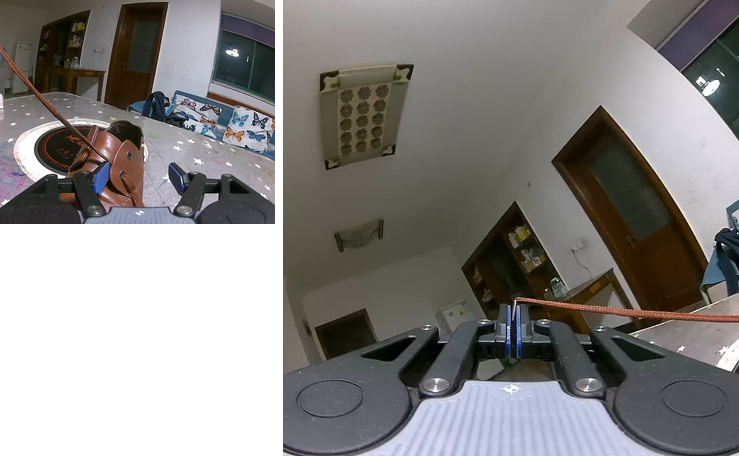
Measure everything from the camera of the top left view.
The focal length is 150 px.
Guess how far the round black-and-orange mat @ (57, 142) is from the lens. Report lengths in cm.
31.5 cm.
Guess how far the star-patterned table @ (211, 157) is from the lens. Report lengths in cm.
37.1 cm.
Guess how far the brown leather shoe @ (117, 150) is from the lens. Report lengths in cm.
15.5 cm.
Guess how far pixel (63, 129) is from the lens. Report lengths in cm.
38.6 cm.
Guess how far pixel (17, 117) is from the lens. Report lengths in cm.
38.4 cm.
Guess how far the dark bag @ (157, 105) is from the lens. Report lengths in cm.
132.1 cm.
